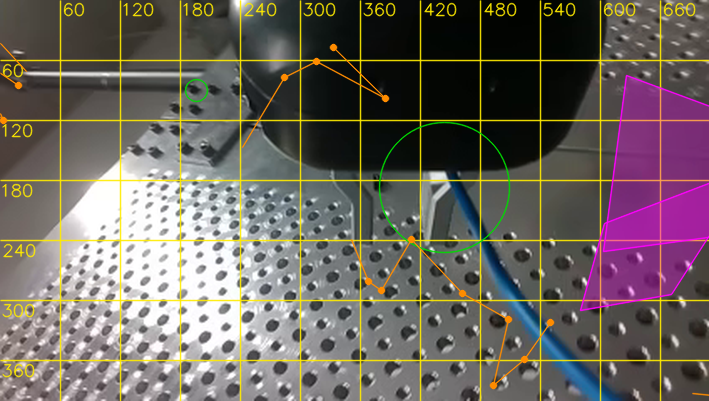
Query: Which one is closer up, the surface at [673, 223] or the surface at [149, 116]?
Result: The surface at [673, 223]
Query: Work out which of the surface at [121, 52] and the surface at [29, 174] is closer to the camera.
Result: The surface at [29, 174]
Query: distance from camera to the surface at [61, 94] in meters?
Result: 2.43 metres
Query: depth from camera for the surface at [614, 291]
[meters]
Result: 0.24 metres
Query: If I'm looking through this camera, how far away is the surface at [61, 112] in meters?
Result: 2.44 metres
